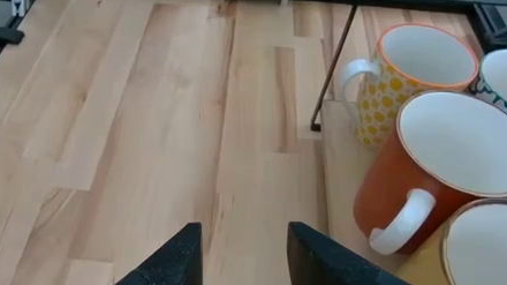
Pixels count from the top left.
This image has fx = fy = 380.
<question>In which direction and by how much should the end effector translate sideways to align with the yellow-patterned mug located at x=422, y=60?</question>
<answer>From here, 188 mm right.</answer>
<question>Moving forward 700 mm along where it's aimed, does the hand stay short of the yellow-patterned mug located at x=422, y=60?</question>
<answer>No</answer>
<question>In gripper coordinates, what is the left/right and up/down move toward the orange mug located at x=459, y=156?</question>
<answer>Move 155 mm right and 22 mm down.</answer>
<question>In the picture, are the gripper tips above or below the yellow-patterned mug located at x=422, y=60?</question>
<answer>The gripper tips appear below the yellow-patterned mug located at x=422, y=60 in the picture.</answer>
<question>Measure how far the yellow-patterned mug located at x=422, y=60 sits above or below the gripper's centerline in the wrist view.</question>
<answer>Go 31 mm up.</answer>
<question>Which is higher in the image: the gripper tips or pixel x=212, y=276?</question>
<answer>The gripper tips are higher in the image.</answer>
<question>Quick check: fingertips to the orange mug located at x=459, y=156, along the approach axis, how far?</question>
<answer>The orange mug located at x=459, y=156: 142 mm.</answer>
